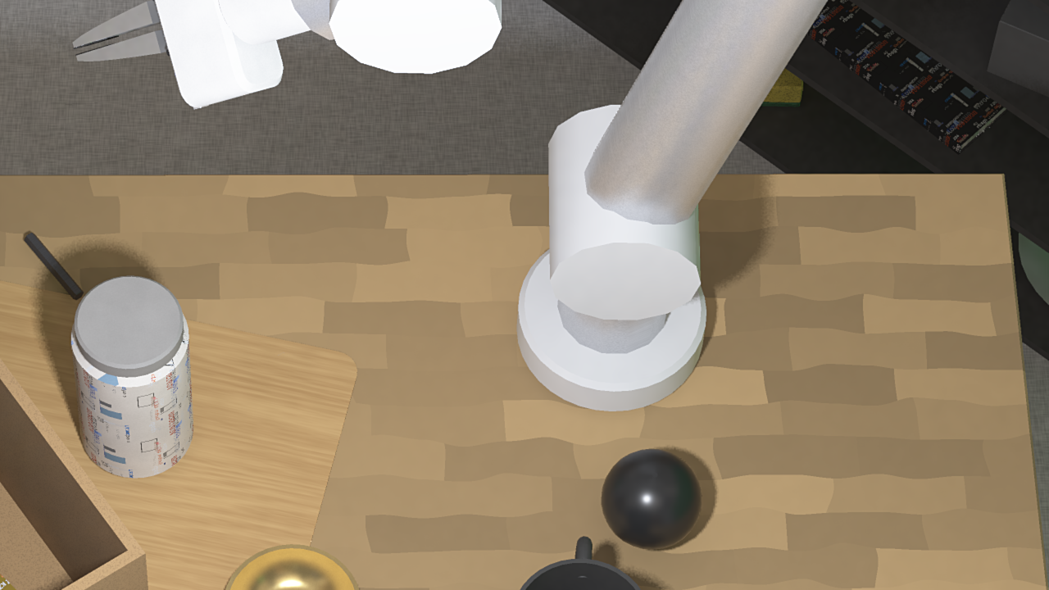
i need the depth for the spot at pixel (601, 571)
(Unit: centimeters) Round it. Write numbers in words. Two hundred fifty-nine centimetres.
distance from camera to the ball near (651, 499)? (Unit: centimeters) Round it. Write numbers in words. Two hundred sixty-seven centimetres.
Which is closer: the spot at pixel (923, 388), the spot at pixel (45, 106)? The spot at pixel (923, 388).
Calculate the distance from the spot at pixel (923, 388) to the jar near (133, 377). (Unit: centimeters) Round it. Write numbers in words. Fifty-five centimetres.
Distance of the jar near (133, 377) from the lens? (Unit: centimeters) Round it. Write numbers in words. Two hundred sixty-two centimetres.
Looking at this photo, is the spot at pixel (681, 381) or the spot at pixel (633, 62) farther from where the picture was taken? The spot at pixel (633, 62).
